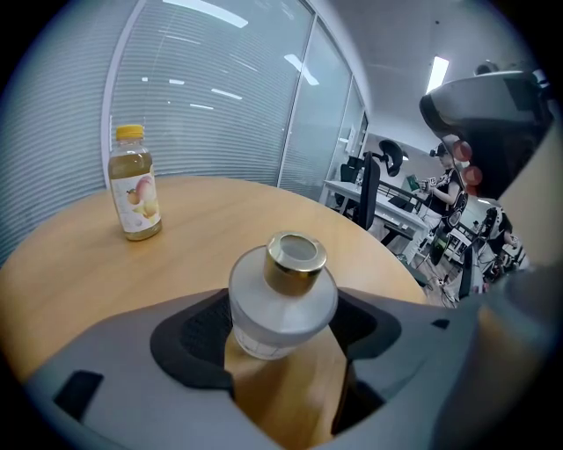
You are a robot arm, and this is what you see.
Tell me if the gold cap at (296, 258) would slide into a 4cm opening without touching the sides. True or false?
true
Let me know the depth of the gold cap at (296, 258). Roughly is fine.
~6cm
